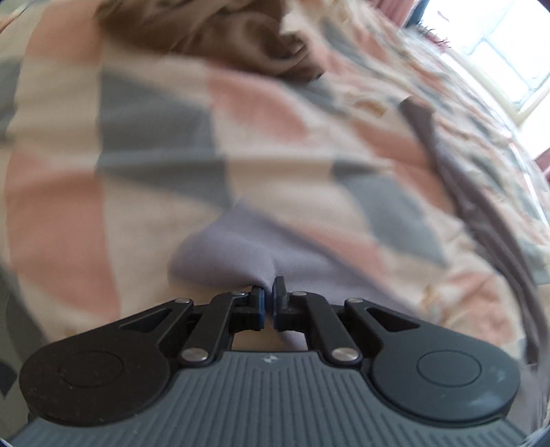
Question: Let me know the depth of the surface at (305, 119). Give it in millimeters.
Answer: 307 millimeters

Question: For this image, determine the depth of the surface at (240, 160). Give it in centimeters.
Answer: 23.7 centimeters

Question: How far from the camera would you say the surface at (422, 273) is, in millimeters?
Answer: 249 millimeters

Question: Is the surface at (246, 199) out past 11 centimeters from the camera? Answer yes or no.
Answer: yes

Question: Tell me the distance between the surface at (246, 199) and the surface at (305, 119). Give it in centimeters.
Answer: 15.0 centimeters

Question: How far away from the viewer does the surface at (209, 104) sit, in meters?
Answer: 0.233 meters

